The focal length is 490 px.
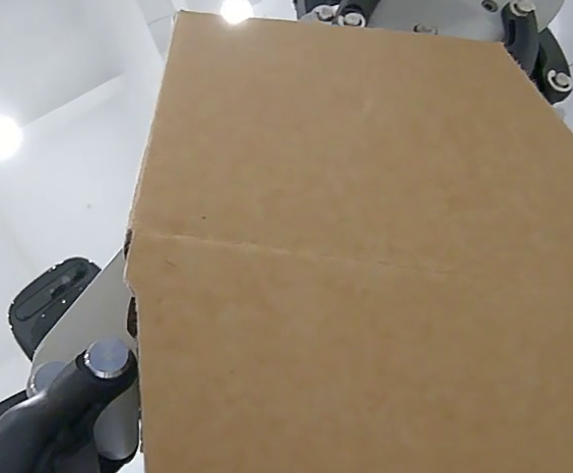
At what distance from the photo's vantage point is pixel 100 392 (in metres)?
0.077

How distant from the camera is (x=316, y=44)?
10.7 centimetres

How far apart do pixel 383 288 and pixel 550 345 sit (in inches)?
0.80

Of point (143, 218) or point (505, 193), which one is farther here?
point (505, 193)

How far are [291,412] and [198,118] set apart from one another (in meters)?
0.050

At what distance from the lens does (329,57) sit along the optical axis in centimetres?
10.5

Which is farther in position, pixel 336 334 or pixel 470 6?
pixel 470 6

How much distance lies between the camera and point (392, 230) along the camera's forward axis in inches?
2.88

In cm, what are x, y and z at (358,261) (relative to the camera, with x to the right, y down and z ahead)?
(0.9, 0.4, 6.8)

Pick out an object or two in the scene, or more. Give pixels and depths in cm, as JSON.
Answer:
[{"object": "carton", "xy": [412, 354], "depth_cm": 6.0}]

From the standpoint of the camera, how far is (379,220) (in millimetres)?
74

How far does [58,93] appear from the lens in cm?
323.5

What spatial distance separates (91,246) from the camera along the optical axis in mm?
3581

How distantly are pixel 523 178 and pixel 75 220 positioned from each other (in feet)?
12.354

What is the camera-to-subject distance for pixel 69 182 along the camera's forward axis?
3392 mm

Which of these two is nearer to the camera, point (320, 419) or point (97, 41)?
point (320, 419)

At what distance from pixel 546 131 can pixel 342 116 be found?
0.038 metres

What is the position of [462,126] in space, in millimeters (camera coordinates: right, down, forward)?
(31, -20, 96)
